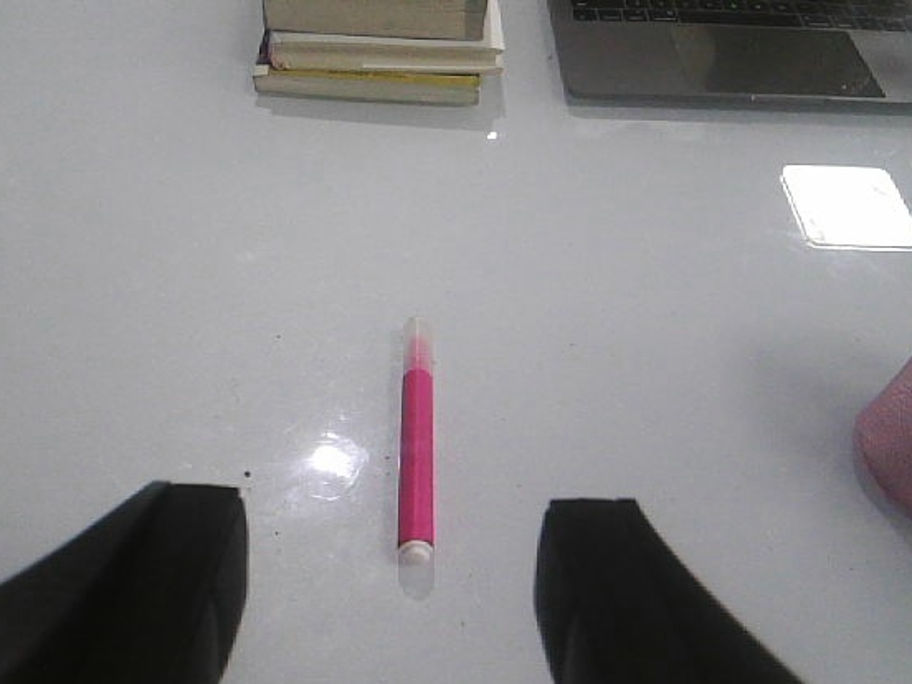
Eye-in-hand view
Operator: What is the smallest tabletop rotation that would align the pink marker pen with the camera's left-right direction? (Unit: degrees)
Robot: 89 deg
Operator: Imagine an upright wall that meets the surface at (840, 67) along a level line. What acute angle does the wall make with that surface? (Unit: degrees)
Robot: 89 deg
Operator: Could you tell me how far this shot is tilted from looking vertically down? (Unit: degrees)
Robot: 40 deg
